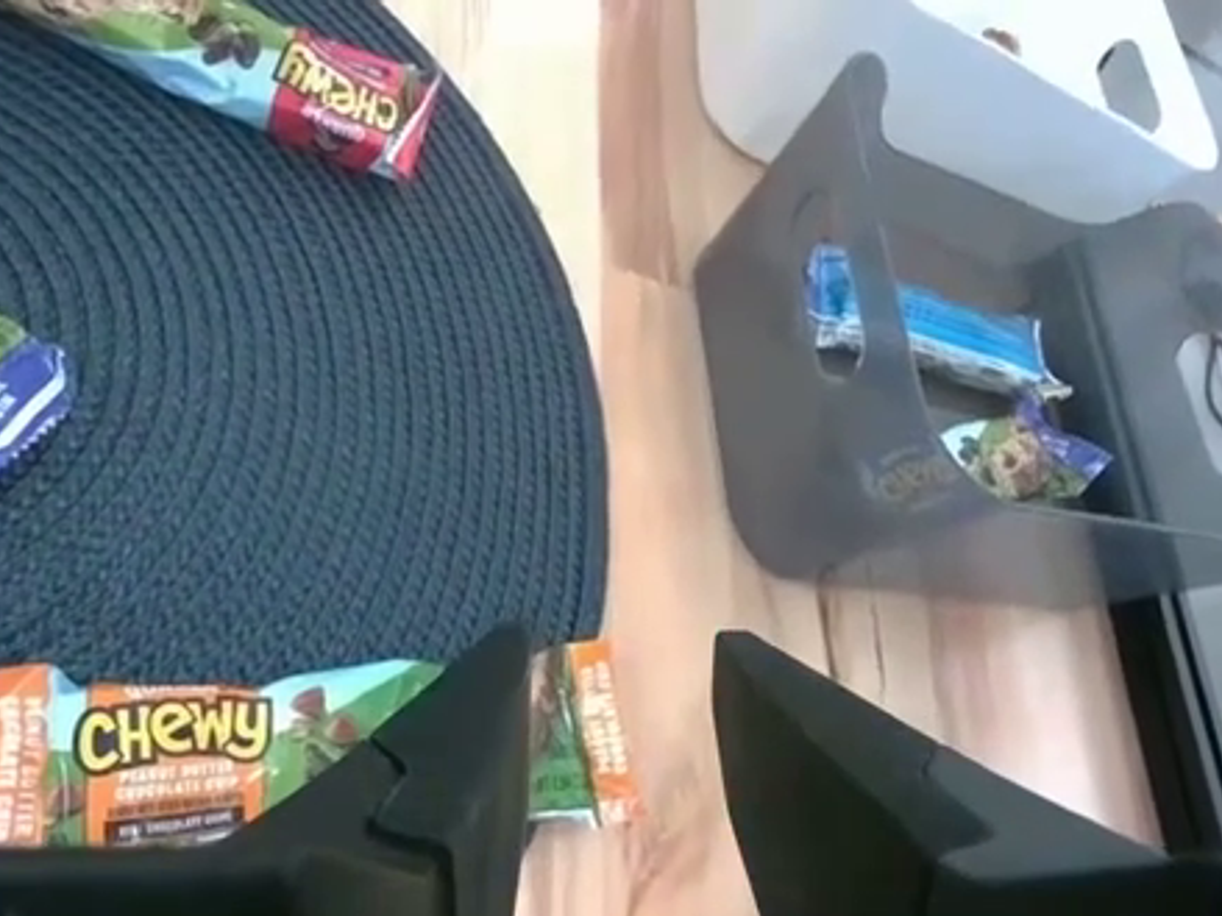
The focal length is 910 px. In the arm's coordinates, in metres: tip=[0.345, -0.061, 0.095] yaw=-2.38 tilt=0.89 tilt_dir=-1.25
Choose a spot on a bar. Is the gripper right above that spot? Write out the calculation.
Bar: pixel (249, 753)
Where the gripper would land: (359, 773)
Offset right in the picture ≈ -0.026 m
Offset up in the picture ≈ 0.000 m
Picture right, in the arm's axes = (cos(yaw), sin(yaw)) = (cos(-2.38), sin(-2.38)) = (-0.724, -0.690)
Picture up, in the arm's axes = (-sin(yaw), cos(yaw)) = (0.690, -0.724)
Move = offset right × picture right + offset up × picture up = -0.026 × (-0.724, -0.690) + 0.000 × (0.690, -0.724) = (0.019, 0.018) m
Target = tip + move = (0.345, -0.061) + (0.019, 0.018) = (0.364, -0.043) m
Length of the move = √(0.019² + 0.018²) = 0.026 m
Lined up (within 0.02 m)? 0.026 ≥ 0.02, so no
